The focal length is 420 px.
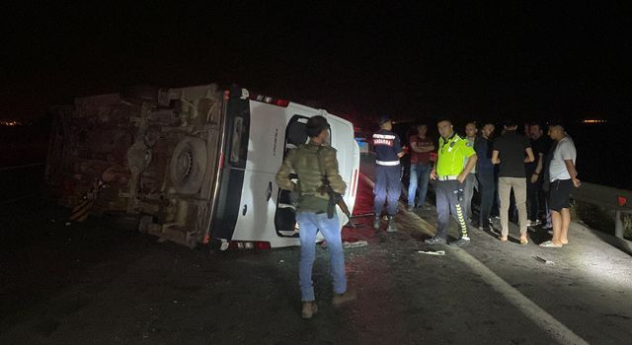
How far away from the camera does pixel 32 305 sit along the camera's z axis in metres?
3.71

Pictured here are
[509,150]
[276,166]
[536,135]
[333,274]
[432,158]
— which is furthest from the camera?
[432,158]

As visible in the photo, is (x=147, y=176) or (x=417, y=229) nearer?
(x=147, y=176)

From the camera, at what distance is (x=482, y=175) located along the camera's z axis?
24.1ft

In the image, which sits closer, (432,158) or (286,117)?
(286,117)

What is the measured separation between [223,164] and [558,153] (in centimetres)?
477

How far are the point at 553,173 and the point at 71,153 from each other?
25.1 feet

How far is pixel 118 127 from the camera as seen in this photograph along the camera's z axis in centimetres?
626

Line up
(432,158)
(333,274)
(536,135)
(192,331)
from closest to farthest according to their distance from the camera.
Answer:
(192,331) < (333,274) < (536,135) < (432,158)

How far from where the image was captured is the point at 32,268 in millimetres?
4617

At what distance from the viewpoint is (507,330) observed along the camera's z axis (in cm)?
350

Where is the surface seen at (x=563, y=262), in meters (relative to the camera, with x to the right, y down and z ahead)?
(3.19, 1.16, 5.43)

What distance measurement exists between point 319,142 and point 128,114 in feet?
11.7

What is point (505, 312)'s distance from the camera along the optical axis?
12.6 feet

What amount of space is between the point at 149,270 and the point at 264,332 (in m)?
1.96

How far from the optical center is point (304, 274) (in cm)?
378

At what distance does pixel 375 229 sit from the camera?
7.03 metres

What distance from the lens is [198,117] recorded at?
16.9ft

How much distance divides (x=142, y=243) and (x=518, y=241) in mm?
5518

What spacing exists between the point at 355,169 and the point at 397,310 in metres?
2.66

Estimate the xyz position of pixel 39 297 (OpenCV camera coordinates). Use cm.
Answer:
(-255, 115, 389)

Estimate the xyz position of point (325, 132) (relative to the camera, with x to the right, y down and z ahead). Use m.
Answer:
(0.09, -0.36, 3.84)

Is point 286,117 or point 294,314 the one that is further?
point 286,117
